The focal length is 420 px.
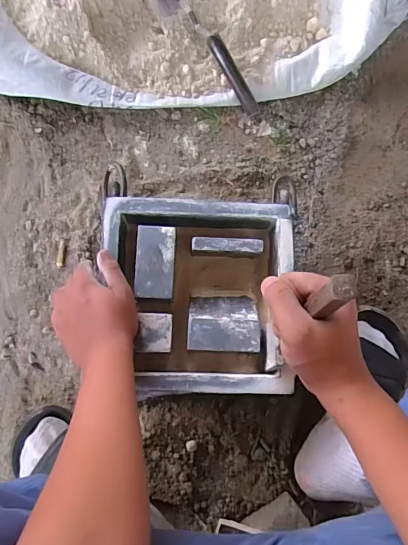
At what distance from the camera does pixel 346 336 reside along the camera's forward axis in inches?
13.51

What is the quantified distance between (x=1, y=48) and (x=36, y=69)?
0.169 ft

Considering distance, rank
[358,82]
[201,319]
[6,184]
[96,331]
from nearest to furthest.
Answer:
[96,331]
[201,319]
[6,184]
[358,82]

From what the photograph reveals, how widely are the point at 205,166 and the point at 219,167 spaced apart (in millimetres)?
22

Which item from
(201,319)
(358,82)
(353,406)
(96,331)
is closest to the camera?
(353,406)

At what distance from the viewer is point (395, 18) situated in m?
0.73

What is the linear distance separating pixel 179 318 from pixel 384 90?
55.0 centimetres

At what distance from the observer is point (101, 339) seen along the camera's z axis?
1.470 feet

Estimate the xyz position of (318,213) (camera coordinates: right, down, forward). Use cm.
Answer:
(19.0, -9.8, 69.1)

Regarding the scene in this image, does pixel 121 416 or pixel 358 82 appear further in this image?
pixel 358 82

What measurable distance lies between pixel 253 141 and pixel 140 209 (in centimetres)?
26.7

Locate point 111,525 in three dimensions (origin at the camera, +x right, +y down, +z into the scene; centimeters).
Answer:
(-5.9, 16.2, 26.7)

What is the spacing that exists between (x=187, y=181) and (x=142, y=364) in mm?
305

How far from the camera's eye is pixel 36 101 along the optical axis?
66.9 centimetres

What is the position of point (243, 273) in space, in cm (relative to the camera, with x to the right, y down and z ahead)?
(5.7, 0.1, 59.7)

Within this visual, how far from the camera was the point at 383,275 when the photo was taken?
68.0 centimetres

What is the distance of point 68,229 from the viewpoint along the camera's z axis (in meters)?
0.65

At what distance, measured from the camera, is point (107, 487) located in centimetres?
28.6

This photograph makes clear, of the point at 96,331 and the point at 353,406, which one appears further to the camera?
the point at 96,331

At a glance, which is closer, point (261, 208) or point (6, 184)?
point (261, 208)

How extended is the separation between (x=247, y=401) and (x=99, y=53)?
1.909 feet

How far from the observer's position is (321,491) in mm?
539

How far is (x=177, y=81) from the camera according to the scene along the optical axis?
27.06 inches
